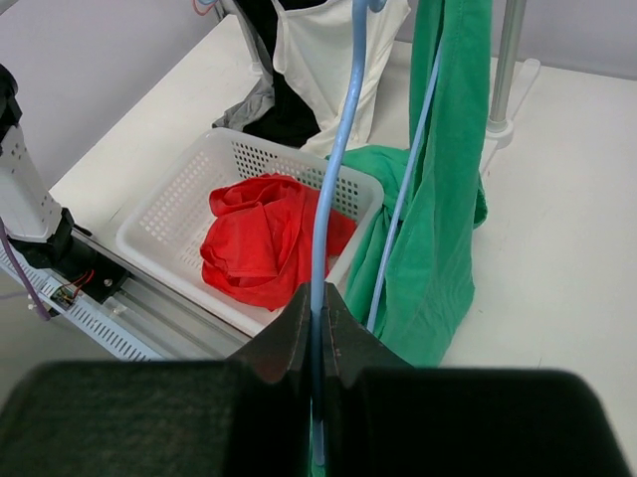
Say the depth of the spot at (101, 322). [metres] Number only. 0.633
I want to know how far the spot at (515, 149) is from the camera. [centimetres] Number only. 65.4
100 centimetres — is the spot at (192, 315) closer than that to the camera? Yes.
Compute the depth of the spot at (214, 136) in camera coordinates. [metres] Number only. 0.662
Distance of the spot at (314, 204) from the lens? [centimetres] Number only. 52.1
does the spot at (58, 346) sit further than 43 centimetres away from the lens Yes.
